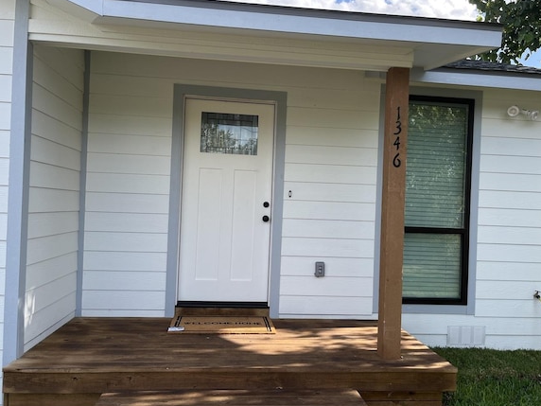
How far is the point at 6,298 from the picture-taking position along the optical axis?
8.97 ft

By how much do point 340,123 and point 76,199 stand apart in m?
2.21

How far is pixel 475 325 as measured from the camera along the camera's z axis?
159 inches

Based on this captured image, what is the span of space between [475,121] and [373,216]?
123 centimetres

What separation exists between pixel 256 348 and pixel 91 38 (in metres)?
2.18

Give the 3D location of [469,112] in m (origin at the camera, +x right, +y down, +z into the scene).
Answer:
(1.74, -0.80, 4.05)

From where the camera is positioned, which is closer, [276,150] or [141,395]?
[141,395]

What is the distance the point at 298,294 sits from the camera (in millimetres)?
3890

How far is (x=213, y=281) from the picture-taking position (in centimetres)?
389

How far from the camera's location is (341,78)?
3.93 meters

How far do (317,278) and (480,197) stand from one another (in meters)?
1.60

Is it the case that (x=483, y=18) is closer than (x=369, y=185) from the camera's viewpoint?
No

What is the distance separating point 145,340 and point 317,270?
1.48 metres

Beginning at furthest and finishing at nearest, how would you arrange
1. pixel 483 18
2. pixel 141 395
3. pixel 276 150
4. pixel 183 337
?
pixel 483 18 → pixel 276 150 → pixel 183 337 → pixel 141 395

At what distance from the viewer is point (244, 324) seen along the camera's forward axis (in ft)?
11.9

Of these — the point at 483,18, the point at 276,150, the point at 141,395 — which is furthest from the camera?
the point at 483,18

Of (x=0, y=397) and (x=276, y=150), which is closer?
(x=0, y=397)

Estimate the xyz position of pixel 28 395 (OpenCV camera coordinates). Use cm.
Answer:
(-136, 108, 264)

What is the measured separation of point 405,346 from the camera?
3.22 m

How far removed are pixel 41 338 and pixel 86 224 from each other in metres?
0.97

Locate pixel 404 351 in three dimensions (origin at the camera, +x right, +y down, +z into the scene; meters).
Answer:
(0.90, 1.00, 3.11)

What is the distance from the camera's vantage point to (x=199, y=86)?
3824mm

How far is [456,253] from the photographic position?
408 cm
